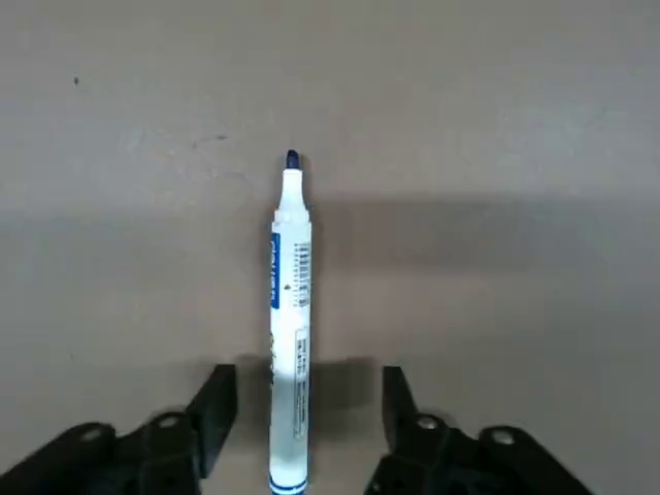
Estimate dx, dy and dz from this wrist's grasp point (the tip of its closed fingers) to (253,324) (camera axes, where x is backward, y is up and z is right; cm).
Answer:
(-0.3, 2.2, -2.3)

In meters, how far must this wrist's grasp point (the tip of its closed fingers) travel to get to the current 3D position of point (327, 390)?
0.011

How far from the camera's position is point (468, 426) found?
167 mm

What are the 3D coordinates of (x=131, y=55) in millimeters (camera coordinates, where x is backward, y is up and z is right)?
(-146, 73, -74)

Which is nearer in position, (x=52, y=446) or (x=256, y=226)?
(x=52, y=446)

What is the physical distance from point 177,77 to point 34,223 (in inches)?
3.09

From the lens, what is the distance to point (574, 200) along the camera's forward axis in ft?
0.514

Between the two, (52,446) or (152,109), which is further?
(152,109)

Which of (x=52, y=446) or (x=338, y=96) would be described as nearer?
(x=52, y=446)

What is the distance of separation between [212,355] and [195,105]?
0.318 ft

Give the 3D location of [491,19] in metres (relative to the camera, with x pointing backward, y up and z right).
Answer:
(-0.148, 0.087, 0.059)

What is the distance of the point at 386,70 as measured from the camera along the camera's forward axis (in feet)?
0.489

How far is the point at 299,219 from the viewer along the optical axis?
0.136 m

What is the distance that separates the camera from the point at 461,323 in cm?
16.1

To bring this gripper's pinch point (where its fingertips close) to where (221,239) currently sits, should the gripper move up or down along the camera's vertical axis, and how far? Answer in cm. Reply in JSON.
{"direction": "up", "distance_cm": 5.6}

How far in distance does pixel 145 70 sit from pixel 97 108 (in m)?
0.023

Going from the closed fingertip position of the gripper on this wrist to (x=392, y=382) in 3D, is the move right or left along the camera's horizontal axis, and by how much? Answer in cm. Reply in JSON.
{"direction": "right", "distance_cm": 2.8}

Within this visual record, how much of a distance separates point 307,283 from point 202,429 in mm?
56

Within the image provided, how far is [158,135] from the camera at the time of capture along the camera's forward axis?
150mm

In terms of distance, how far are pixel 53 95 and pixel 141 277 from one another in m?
0.075

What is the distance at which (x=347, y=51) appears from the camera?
5.82 inches

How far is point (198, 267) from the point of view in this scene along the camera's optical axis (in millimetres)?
156

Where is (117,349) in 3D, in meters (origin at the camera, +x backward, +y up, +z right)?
(-0.159, -0.038, -0.086)

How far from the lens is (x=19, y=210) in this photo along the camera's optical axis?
0.498 ft

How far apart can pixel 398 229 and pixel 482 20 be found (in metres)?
0.084
